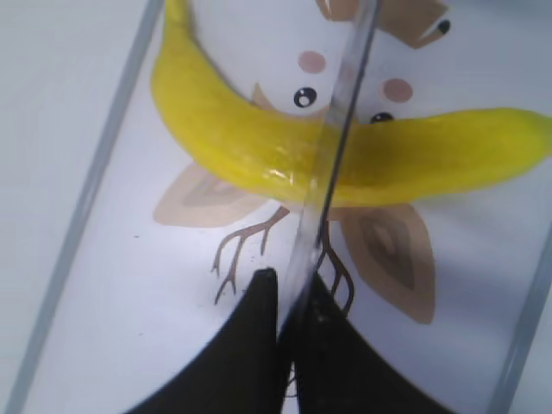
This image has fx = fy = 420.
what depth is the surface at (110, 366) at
The surface at (110, 366) sits about 205mm away.

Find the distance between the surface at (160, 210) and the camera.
It's roughly 203mm from the lens.

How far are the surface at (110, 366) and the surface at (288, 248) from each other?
It comes to 103mm.

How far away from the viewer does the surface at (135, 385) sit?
It's about 204mm away.

